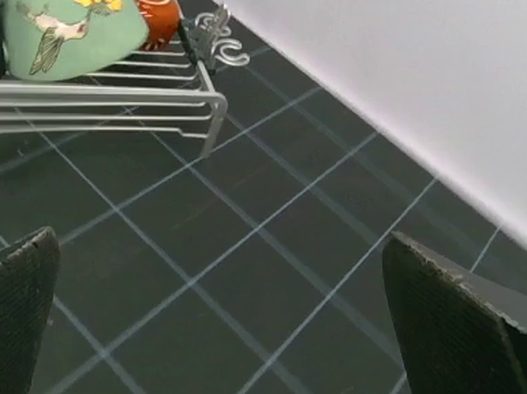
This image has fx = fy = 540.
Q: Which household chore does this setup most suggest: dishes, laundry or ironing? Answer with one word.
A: Dishes
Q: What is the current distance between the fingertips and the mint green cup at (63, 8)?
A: Approximately 21.7 centimeters
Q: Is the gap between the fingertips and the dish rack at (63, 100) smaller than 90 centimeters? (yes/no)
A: Yes
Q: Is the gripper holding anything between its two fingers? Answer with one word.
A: No
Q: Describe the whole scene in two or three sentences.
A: A metal wire rack stands on a dark tiled surface with paler grout lines, next to a plain white wall. On the rack are a green item decorated with a bird and a yellow flower, and part of an orange-red item. Two dark gripper fingers reach in from the lower left and lower right edges.
